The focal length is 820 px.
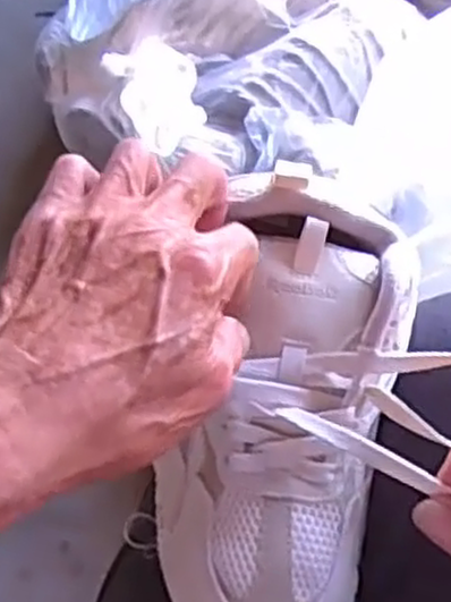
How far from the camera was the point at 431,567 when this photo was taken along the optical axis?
377 mm

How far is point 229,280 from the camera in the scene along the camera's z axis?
299mm

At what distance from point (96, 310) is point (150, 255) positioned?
2.8 centimetres

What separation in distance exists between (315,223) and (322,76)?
62.3 cm

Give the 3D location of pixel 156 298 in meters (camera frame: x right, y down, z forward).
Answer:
(-0.023, -0.001, 0.281)

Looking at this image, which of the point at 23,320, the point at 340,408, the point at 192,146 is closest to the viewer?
the point at 23,320

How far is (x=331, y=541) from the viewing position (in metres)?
0.36

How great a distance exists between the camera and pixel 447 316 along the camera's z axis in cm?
39.2

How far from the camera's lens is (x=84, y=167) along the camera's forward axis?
0.33m

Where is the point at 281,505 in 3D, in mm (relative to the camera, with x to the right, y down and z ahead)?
(23, 83, 353)

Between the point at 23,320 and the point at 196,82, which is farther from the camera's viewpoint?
the point at 196,82

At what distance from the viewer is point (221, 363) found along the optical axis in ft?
0.96

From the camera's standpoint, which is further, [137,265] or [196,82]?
[196,82]

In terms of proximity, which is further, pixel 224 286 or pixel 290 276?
pixel 290 276

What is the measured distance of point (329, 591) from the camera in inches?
14.11

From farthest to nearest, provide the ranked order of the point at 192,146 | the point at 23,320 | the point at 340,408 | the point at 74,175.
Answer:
the point at 192,146, the point at 340,408, the point at 74,175, the point at 23,320

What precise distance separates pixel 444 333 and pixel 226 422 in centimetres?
10.9

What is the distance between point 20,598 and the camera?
2.871 ft

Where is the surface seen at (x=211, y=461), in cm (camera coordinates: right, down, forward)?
(-0.6, 6.9, 37.0)

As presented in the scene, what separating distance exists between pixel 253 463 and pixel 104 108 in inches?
24.37

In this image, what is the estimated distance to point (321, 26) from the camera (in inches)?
37.12

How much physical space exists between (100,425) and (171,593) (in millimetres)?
133

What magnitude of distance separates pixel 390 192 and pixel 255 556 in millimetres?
645
